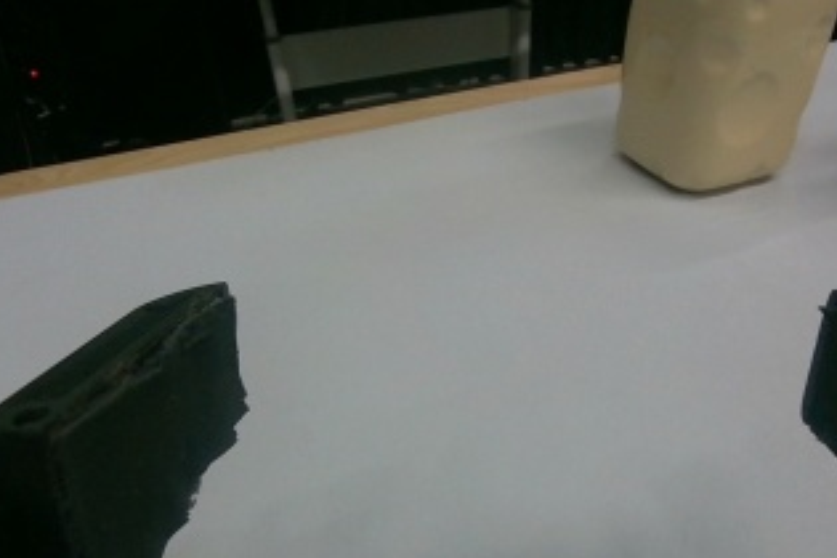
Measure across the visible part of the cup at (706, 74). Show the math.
Physical size ≈ 10.1 cm
Opposite edges: (622, 66), (815, 85)
Size in the image = √((815 − 622)² + (85 − 66)²) = 194 px
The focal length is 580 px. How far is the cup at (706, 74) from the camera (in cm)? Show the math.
Depth = focal length × physical size / size in the image = 580 × 10.1 / 194 = 30.2 cm
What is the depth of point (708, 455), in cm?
18.8
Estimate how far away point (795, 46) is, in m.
0.28
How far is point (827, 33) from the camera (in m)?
0.29
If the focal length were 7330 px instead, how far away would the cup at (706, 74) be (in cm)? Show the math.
Depth = focal length × physical size / size in the image = 7330 × 10.1 / 194 = 381.6 cm
